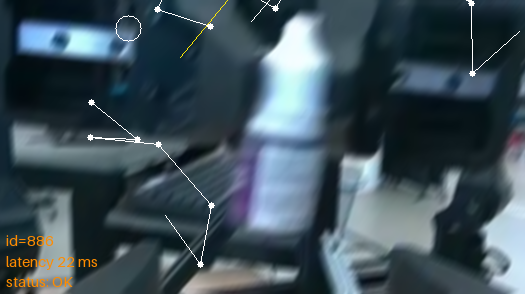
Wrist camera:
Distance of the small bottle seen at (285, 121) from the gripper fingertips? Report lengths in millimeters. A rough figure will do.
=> 30 millimetres
